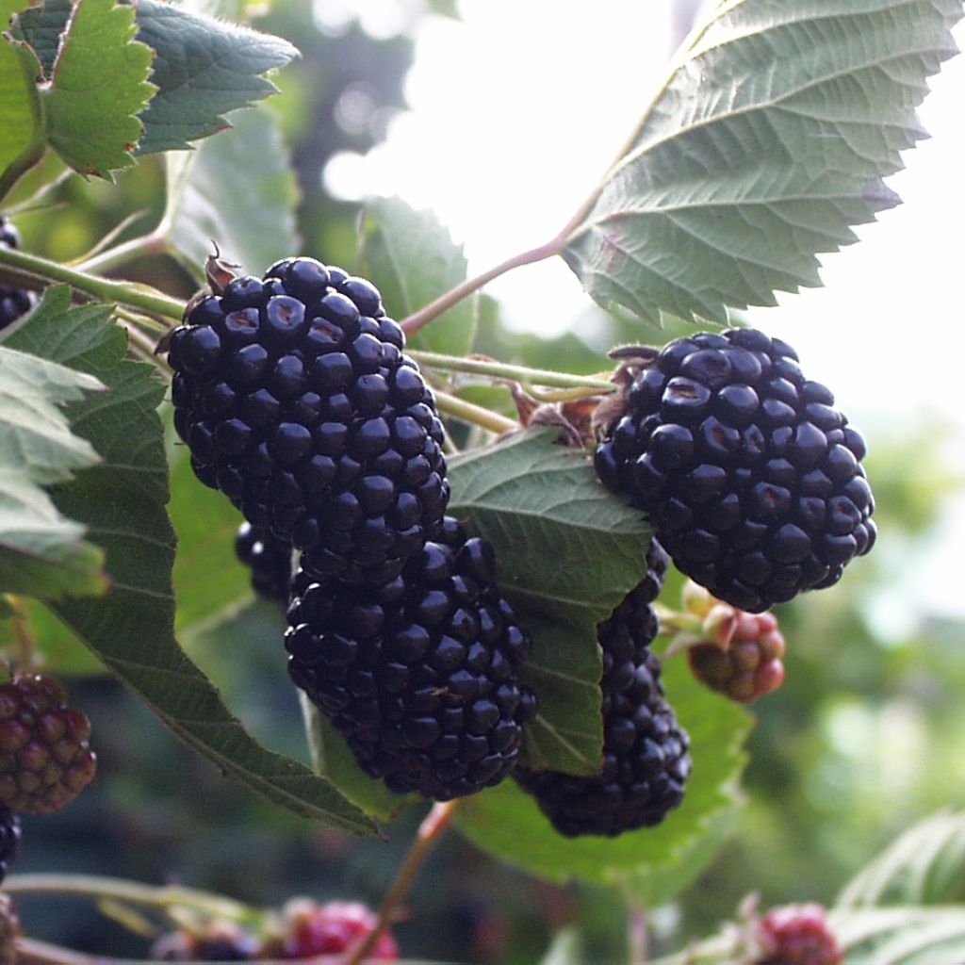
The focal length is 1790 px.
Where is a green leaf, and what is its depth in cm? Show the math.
Position in the image: (553, 578)
Edges: (530, 433), (588, 772)
Size in pixels = √((588 - 530)² + (772 - 433)²) = 344 px
Actual size ≈ 3.1 cm
Depth = focal length × actual size / size in pixels = 1790 × 3.1 / 344 = 16.1 cm
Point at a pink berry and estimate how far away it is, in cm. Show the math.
Position in the image: (332, 929)
Edges: (287, 924), (392, 937)
Size in pixels = √((392 - 287)² + (937 - 924)²) = 106 px
Actual size ≈ 1.5 cm
Depth = focal length × actual size / size in pixels = 1790 × 1.5 / 106 = 25.3 cm
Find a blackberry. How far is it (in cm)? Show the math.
Position in the image: (311, 417)
Edges: (227, 284), (400, 567)
Size in pixels = √((400 - 227)² + (567 - 284)²) = 332 px
Actual size ≈ 2.7 cm
Depth = focal length × actual size / size in pixels = 1790 × 2.7 / 332 = 14.6 cm
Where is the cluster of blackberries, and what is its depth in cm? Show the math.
Position in the image: (354, 524)
Edges: (246, 277), (474, 791)
Size in pixels = √((474 - 246)² + (791 - 277)²) = 562 px
Actual size ≈ 4.7 cm
Depth = focal length × actual size / size in pixels = 1790 × 4.7 / 562 = 15.0 cm
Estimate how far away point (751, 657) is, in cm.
18.9
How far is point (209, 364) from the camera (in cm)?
14.3
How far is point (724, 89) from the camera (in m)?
0.171
